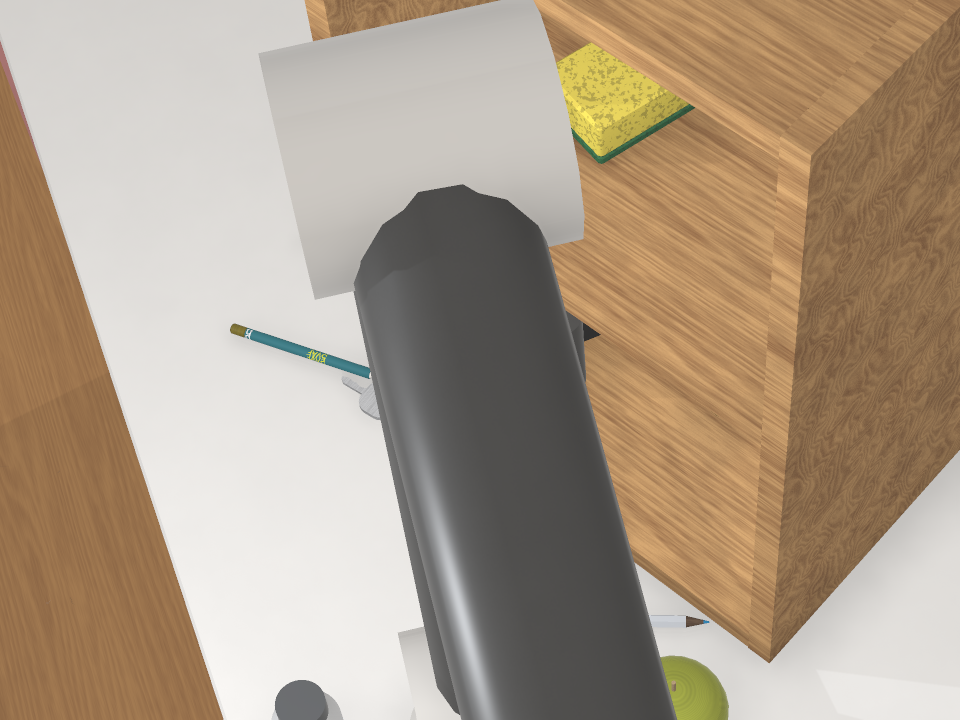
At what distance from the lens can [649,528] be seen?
1.428 m

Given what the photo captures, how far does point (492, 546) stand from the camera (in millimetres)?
735

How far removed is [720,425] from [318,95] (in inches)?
29.32

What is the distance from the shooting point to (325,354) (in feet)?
5.024

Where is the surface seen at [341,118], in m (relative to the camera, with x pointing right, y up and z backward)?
(-0.047, 0.083, -0.762)

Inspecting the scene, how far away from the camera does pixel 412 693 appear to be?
1241 mm

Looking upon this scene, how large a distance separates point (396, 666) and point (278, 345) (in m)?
0.258

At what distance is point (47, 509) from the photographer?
2.317 metres

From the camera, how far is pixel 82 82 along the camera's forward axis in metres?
1.691

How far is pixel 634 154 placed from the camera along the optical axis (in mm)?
1281

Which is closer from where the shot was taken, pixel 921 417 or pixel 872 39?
pixel 872 39

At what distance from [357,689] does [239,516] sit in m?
0.152

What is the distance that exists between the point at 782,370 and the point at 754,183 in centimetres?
18.4

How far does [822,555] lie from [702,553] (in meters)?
0.098

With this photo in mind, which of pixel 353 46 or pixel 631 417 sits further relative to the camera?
pixel 631 417

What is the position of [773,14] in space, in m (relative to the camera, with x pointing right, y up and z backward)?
(0.133, 0.156, -1.006)

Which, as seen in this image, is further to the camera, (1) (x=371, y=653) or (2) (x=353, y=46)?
(1) (x=371, y=653)

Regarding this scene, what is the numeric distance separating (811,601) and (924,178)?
37.5 centimetres

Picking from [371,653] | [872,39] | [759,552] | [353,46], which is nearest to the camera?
[353,46]

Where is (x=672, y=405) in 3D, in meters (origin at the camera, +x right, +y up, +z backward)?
(0.128, -0.030, -1.477)

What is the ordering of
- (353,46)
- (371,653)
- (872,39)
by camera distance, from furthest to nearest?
(371,653), (872,39), (353,46)

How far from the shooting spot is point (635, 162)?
1.278 m

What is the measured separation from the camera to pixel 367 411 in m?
1.508
